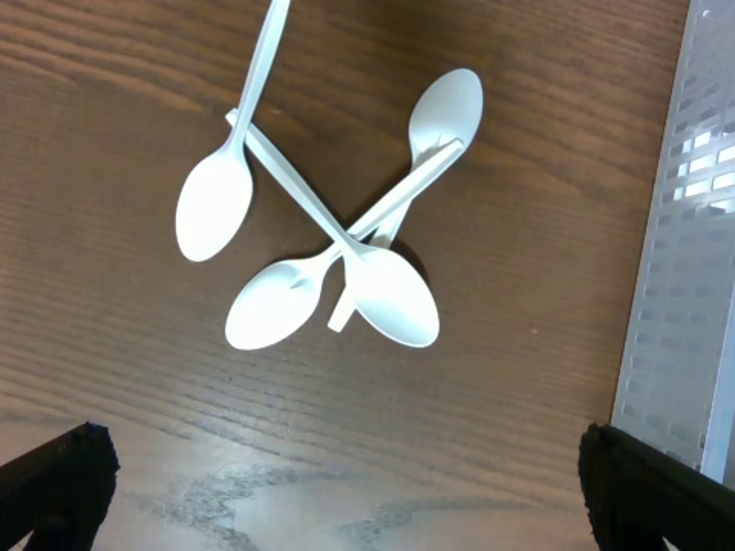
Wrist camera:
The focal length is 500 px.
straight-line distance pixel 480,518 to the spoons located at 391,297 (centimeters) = 14
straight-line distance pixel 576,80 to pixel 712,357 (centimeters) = 17
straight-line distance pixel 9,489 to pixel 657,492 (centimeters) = 9
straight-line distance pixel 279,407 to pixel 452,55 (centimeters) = 23
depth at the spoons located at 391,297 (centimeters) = 27
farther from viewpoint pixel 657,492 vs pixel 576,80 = pixel 576,80
